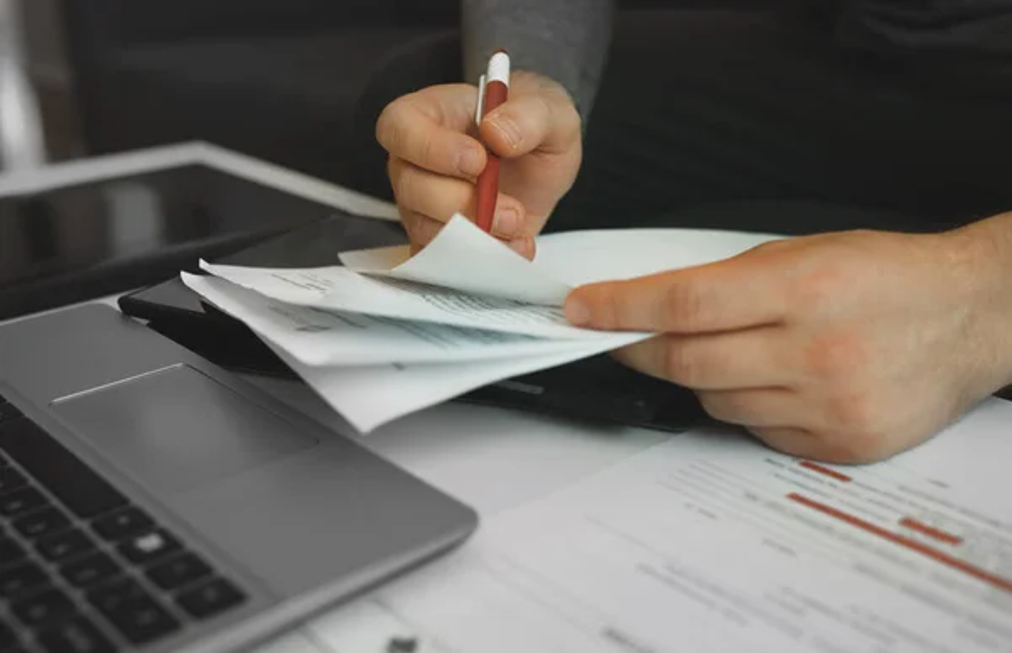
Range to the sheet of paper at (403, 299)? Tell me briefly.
Roughly 56.8 centimeters.
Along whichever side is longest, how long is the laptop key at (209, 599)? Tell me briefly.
Maybe 1.9 centimeters.
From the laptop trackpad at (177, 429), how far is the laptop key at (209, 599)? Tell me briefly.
About 11.4 centimeters, straight-line.
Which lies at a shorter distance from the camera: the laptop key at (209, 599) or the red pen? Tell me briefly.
the laptop key
